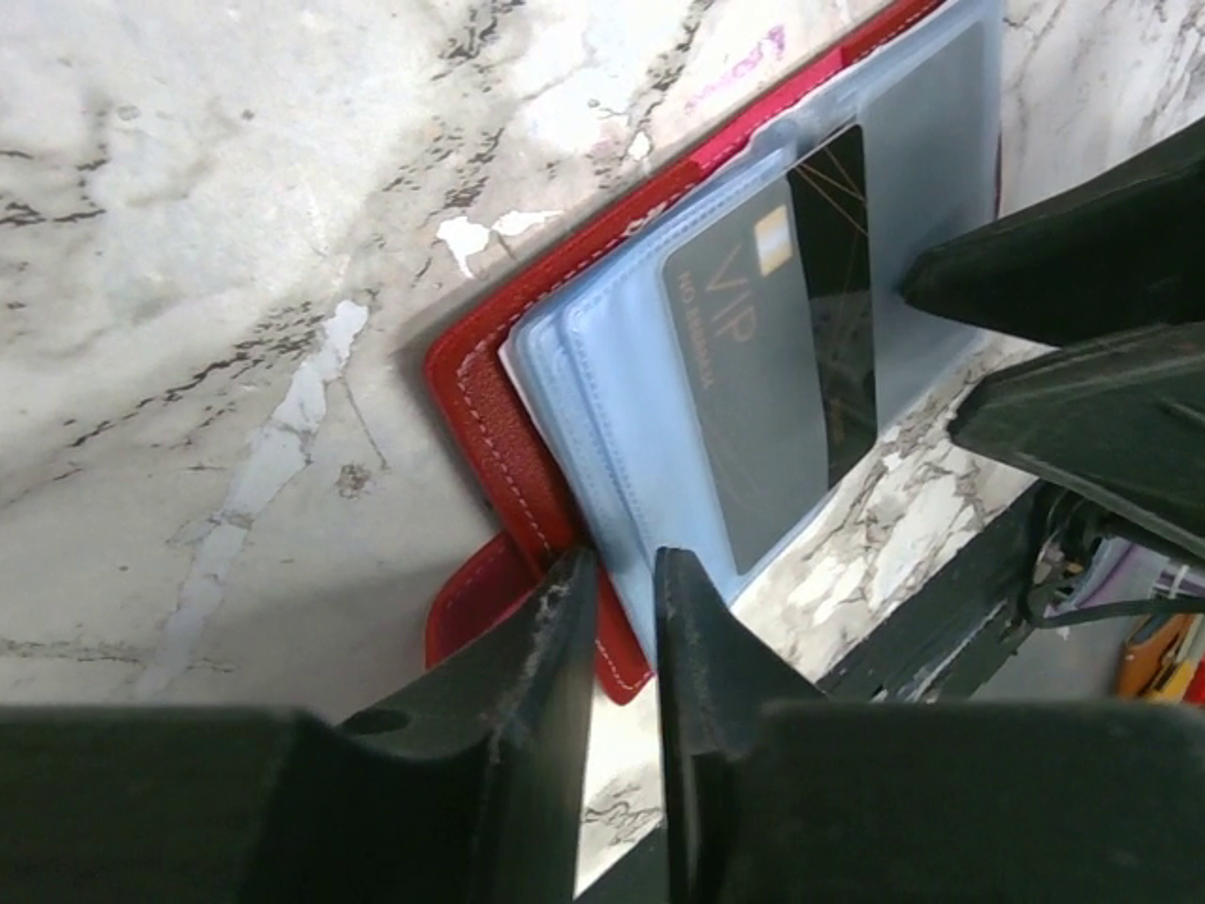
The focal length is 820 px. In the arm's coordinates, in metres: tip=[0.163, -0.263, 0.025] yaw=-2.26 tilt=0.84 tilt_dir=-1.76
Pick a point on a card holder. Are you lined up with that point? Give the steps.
Card holder: pixel (511, 460)
Going straight down, the gripper lands at: (618, 557)
Gap right in the image ≈ -0.017 m
Gap up in the image ≈ 0.025 m
Image right, in the arm's axes = (cos(yaw), sin(yaw)) = (cos(-2.26), sin(-2.26)) = (-0.636, -0.772)
Image up, in the arm's axes = (-sin(yaw), cos(yaw)) = (0.772, -0.636)
Move = gap right × image right + gap up × image up = -0.017 × (-0.636, -0.772) + 0.025 × (0.772, -0.636) = (0.030, -0.003) m
Target = tip + move = (0.163, -0.263) + (0.030, -0.003) = (0.193, -0.266) m
Length of the move = √(0.030² + (-0.003)²) = 0.030 m
Lined up (within 0.02 m)? 0.030 ≥ 0.02, so no
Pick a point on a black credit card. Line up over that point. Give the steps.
Black credit card: pixel (771, 292)
Going straight down, the gripper lands at: (618, 557)
Gap right in the image ≈ 0.041 m
Gap up in the image ≈ 0.042 m
Image right, in the arm's axes = (cos(yaw), sin(yaw)) = (cos(-2.26), sin(-2.26)) = (-0.636, -0.772)
Image up, in the arm's axes = (-sin(yaw), cos(yaw)) = (0.772, -0.636)
Move = gap right × image right + gap up × image up = 0.041 × (-0.636, -0.772) + 0.042 × (0.772, -0.636) = (0.006, -0.058) m
Target = tip + move = (0.163, -0.263) + (0.006, -0.058) = (0.169, -0.321) m
Length of the move = √(0.006² + (-0.058)²) = 0.058 m
Lined up to begin with (within 0.02 m)? 0.058 ≥ 0.02, so no
